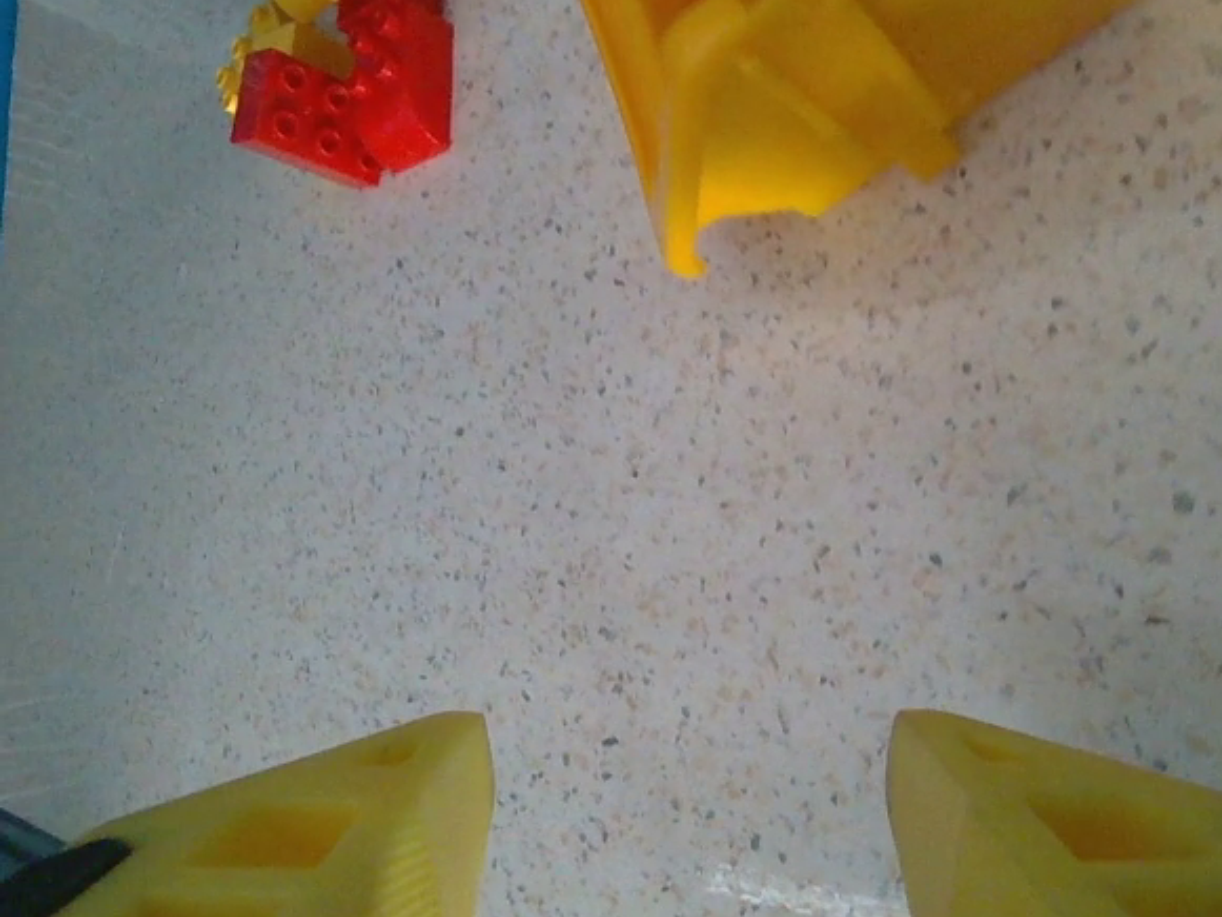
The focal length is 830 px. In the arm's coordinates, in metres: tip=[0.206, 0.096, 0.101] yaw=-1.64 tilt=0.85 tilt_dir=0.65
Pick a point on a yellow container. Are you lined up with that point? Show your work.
Yellow container: pixel (833, 57)
Going straight down, the gripper lands at: (962, 666)
Error right in the picture: about 0.005 m (as if seen from straight overhead; perspective puts the point's pixel left of the landing spot)
Error up in the picture: about 0.101 m
Picture right, in the arm's axes = (cos(yaw), sin(yaw)) = (cos(-1.64), sin(-1.64)) = (-0.069, -0.998)
Picture up, in the arm's axes = (-sin(yaw), cos(yaw)) = (0.998, -0.069)
Move = error right * picture right + error up * picture up = 0.005 * (-0.069, -0.998) + 0.101 * (0.998, -0.069) = (0.100, -0.012) m
New position = tip + move = (0.206, 0.096) + (0.100, -0.012) = (0.306, 0.084) m
Distance to move = sqrt(0.100^2 + (-0.012)^2) = 0.101 m
Lined up (within 0.02 m)? 0.101 >= 0.02, so no
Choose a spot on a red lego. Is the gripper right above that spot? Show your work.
Red lego: pixel (297, 112)
Going straight down, the gripper lands at: (962, 666)
Error right in the picture: about -0.206 m
Error up in the picture: about 0.176 m
Picture right, in the arm's axes = (cos(yaw), sin(yaw)) = (cos(-1.64), sin(-1.64)) = (-0.069, -0.998)
Picture up, in the arm's axes = (-sin(yaw), cos(yaw)) = (0.998, -0.069)
Move = error right * picture right + error up * picture up = -0.206 * (-0.069, -0.998) + 0.176 * (0.998, -0.069) = (0.190, 0.193) m
New position = tip + move = (0.206, 0.096) + (0.190, 0.193) = (0.396, 0.289) m
Distance to move = sqrt(0.190^2 + 0.193^2) = 0.271 m
Lined up (within 0.02 m)? 0.271 >= 0.02, so no
